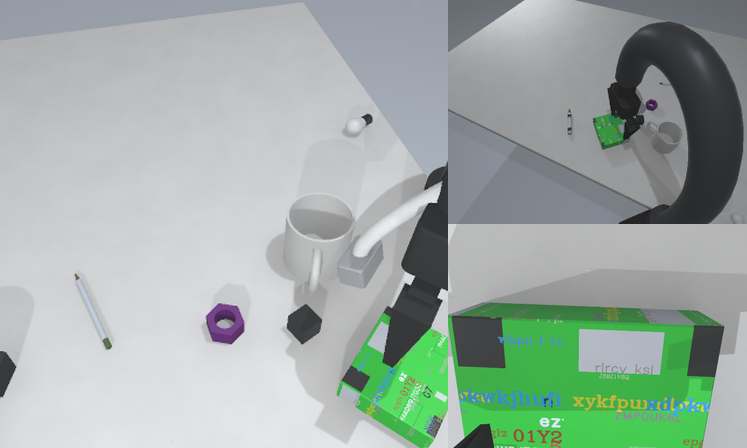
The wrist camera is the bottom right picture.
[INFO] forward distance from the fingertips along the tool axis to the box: 2.9 cm
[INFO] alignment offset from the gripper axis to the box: Left by 1.8 cm / up by 0.6 cm
